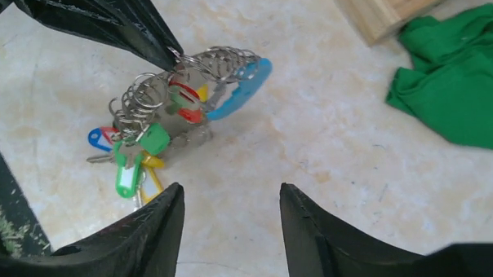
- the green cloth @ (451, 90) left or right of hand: Right
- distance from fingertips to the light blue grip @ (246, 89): 0.107 m
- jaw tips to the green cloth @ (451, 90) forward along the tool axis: 0.222 m
